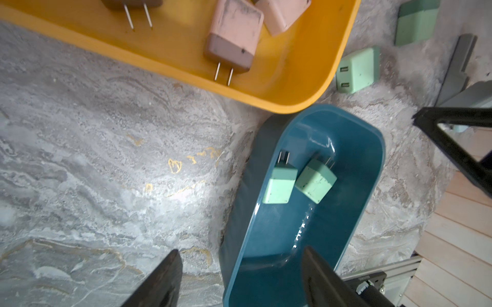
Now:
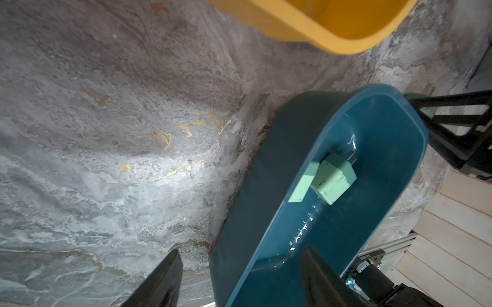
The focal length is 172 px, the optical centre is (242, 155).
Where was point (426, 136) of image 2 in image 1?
moved
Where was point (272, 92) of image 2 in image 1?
[254, 130]
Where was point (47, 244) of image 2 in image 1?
[90, 243]
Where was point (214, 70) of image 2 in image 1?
[212, 119]
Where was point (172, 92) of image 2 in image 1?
[183, 134]
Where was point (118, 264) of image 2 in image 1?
[136, 263]
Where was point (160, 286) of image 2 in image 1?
on the gripper
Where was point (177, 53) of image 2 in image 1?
[187, 110]
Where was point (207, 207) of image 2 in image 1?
[207, 218]
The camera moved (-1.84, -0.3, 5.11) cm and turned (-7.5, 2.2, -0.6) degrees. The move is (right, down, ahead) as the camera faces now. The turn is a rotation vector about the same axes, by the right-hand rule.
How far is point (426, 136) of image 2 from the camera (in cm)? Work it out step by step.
Same point in image 1: it moved, so can't triangulate
Depth ~ 15.3 cm
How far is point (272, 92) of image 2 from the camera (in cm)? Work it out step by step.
Same point in image 1: (254, 130)
Lens distortion: small
With the camera's turn undone = (254, 130) rotated by (7.5, -2.2, 0.6) degrees = (248, 107)
Shift in x = 248 - 272 = -24 px
Pixels from centre = 248 - 242 = 6 px
Depth = (focal length * move right - pixels from centre * move ahead) / shift = (172 * (-1.84) - 6 * 5.11) / (-24) = (-316.48 - 30.66) / (-24) = -347.14 / (-24) = 14.5 cm
